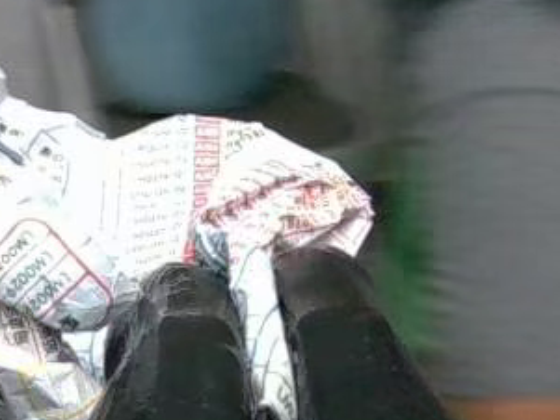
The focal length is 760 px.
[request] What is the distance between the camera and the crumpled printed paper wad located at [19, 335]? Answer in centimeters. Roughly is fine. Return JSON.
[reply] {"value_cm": 9}
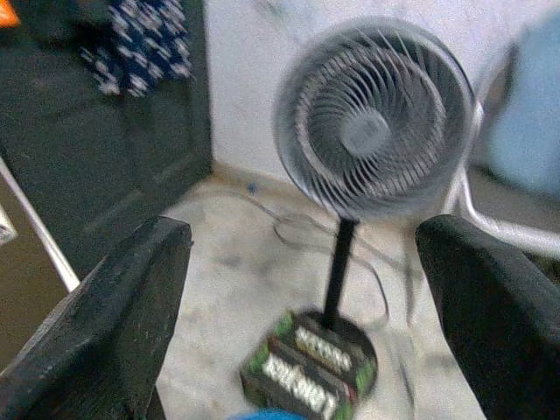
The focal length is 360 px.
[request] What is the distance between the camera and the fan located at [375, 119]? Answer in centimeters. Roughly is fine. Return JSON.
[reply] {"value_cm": 45}
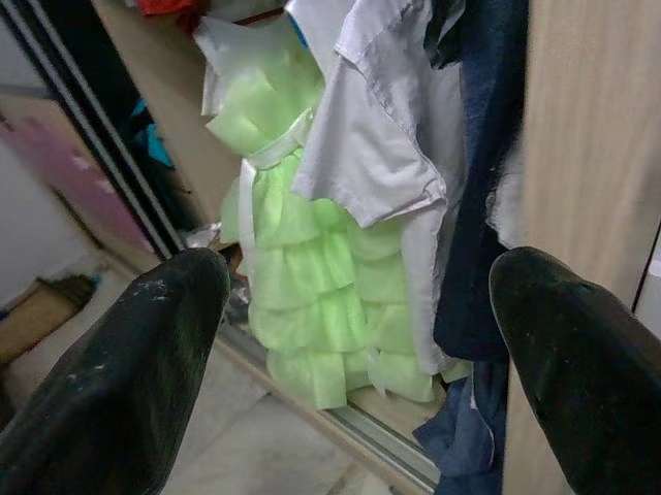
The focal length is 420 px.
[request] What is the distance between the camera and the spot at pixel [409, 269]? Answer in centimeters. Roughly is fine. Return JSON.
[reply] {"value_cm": 38}
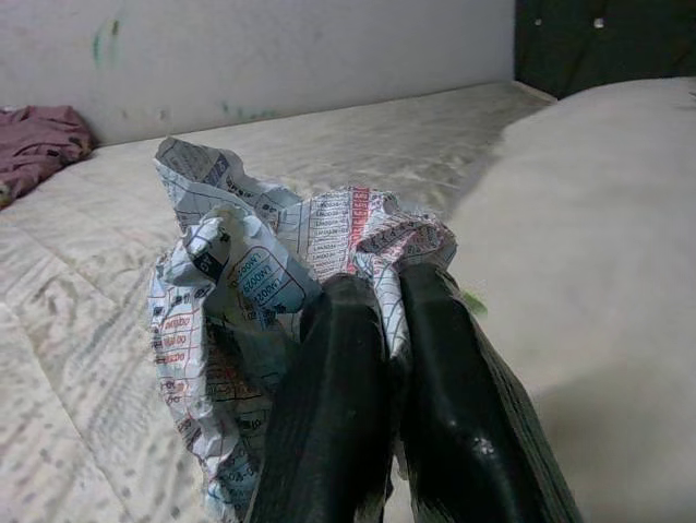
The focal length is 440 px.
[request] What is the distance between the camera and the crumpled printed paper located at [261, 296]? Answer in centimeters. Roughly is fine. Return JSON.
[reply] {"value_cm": 9}
